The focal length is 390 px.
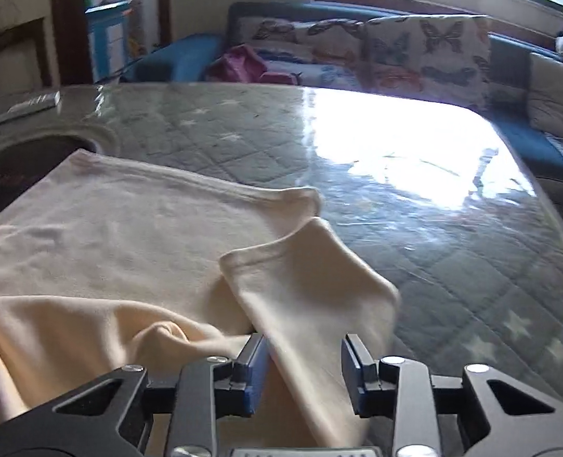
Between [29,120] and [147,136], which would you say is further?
[29,120]

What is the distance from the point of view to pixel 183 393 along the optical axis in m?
0.08

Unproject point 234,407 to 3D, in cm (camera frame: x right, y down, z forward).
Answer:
(-1.3, 4.7, 9.3)

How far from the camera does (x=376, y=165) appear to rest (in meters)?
0.39

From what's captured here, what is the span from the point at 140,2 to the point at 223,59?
9.522ft

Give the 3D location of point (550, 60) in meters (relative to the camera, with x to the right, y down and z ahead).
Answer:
(1.331, -0.878, 1.461)

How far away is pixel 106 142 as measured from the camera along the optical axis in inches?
17.23

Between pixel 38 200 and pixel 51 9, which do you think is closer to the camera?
pixel 38 200

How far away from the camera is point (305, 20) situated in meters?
1.67

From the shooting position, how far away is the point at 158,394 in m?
0.09

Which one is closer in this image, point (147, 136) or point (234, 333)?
point (234, 333)

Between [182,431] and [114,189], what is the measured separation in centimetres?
32.1

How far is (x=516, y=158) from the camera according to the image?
438 mm

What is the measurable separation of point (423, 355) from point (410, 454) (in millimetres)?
167

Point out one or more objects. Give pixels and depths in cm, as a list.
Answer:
- cream sweatshirt (106, 243): 27.8 cm
- round table (407, 202): 33.8 cm

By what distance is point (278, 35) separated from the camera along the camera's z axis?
5.347 ft

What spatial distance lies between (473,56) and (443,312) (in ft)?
5.71

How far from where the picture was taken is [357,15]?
1.63 meters
